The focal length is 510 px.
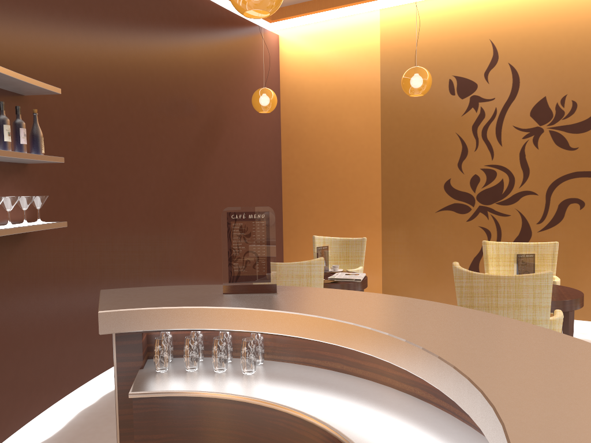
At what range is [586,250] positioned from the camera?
555cm

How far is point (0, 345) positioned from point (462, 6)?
580 cm

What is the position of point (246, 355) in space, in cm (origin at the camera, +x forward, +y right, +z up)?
(212, -20, -55)

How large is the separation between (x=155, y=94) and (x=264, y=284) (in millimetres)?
3238

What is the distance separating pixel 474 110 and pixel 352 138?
1571 mm

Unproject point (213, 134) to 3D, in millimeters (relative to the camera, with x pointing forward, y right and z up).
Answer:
(6002, -958, 1025)

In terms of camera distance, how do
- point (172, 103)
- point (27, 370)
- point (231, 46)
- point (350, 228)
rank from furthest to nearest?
1. point (350, 228)
2. point (231, 46)
3. point (172, 103)
4. point (27, 370)

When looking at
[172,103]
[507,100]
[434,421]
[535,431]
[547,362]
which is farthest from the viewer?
[507,100]

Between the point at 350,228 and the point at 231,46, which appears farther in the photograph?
the point at 350,228

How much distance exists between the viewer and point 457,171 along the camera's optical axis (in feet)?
20.3

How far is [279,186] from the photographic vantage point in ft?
24.2

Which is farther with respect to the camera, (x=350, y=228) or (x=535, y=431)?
(x=350, y=228)

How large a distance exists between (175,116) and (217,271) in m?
1.88

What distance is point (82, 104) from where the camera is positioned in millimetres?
4013

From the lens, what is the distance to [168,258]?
17.2 feet

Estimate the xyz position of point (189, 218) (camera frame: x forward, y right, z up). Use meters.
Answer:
(5.58, -1.16, 0.03)

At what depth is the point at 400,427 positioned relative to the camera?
5.40ft

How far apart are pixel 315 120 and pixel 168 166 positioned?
2573mm

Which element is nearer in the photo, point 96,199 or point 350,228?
point 96,199

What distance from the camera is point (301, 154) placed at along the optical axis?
724 centimetres

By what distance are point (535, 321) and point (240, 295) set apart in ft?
7.17

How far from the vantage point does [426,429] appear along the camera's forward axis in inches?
64.2

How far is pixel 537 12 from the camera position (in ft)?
18.5
